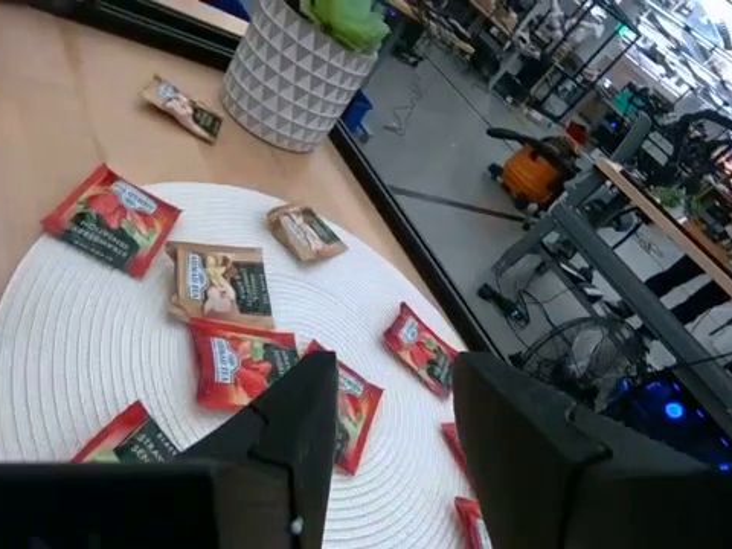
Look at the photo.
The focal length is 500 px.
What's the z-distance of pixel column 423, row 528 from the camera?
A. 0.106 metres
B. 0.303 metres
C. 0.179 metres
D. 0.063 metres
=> B. 0.303 metres
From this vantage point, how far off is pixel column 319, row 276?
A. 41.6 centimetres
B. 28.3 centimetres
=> A. 41.6 centimetres
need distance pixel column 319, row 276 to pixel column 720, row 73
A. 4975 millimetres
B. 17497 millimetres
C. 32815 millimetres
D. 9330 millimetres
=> A. 4975 millimetres
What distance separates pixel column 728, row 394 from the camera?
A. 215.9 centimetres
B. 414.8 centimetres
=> A. 215.9 centimetres
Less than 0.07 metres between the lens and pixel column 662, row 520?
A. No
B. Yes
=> B. Yes
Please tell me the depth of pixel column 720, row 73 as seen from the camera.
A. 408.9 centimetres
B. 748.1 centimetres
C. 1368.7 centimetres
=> A. 408.9 centimetres
